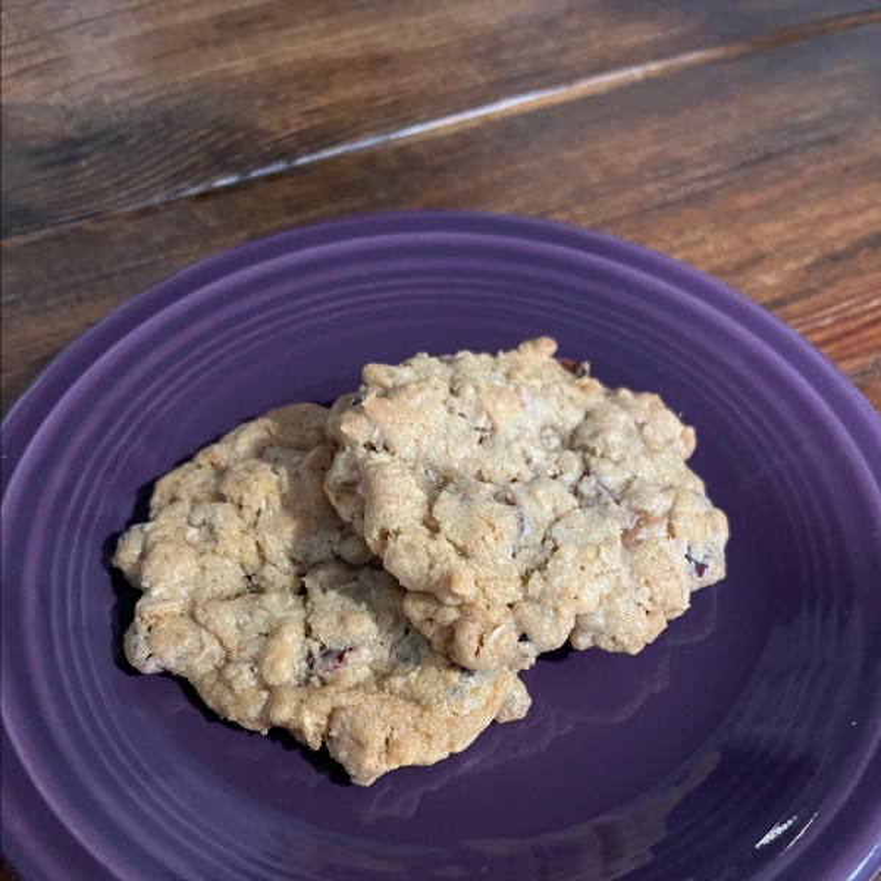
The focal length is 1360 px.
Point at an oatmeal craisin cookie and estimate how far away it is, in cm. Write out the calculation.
Position in the image: (294, 610)
Edges: (162, 480), (444, 756)
Apparent size = √((444 - 162)² + (756 - 480)²) = 395 px
Actual size ≈ 7.3 cm
Distance from the camera = focal length × actual size / apparent size = 1360 × 7.3 / 395 = 25.1 cm
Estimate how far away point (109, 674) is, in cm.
26.0
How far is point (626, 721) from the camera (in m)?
0.256
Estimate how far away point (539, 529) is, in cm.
24.5
